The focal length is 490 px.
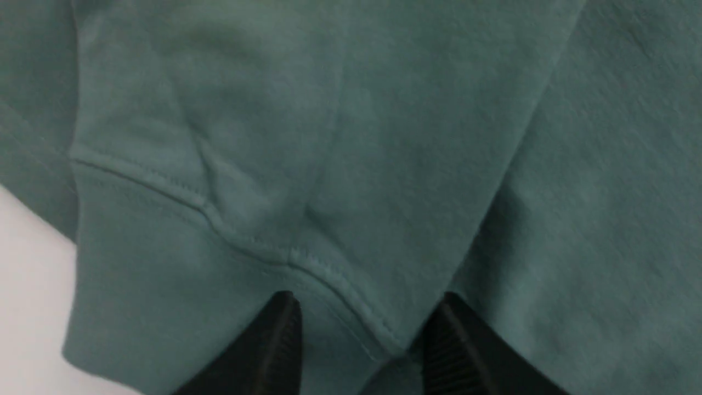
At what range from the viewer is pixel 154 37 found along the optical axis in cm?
13.3

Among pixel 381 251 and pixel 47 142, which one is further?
pixel 47 142

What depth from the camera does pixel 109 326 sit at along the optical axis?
0.487ft

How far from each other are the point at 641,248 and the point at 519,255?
0.03 m

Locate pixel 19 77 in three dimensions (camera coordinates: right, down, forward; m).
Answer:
(-0.105, -0.040, 0.156)

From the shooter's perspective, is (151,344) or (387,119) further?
(151,344)

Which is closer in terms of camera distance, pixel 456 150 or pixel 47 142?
pixel 456 150

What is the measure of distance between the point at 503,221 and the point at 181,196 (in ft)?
0.28

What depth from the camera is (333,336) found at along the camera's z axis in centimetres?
13.2

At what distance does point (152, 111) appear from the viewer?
13.5 cm

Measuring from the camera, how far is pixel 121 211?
140 millimetres

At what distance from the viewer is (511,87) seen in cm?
11.1

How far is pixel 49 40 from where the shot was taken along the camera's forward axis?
5.99 inches

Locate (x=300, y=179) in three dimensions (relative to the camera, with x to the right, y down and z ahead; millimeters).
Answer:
(-14, -6, 126)

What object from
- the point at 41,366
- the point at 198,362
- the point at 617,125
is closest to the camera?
the point at 617,125

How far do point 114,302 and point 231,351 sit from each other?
0.08 meters

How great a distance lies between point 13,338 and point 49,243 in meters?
0.05

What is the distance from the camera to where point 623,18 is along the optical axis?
10.5cm

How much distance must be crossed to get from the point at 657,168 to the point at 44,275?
0.19m

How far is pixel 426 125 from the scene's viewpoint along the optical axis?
0.12 metres

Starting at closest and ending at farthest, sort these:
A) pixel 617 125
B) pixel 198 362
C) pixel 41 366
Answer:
pixel 617 125 → pixel 198 362 → pixel 41 366

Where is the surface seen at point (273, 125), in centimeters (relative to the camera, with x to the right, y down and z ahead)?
(-2.0, -2.0, 12.3)

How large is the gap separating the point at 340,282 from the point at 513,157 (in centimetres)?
5.3
